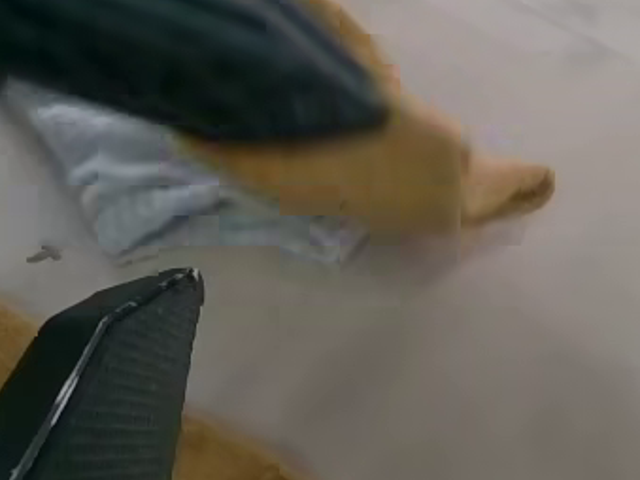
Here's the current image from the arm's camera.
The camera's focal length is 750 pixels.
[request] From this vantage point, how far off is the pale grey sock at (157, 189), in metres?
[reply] 0.220 m from the camera.
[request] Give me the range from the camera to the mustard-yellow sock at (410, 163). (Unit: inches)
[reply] Roughly 5.7 in from the viewpoint.
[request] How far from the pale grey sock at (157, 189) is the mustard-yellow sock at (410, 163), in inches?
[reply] Around 3.9 in.
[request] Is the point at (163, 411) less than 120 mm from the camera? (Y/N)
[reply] Y
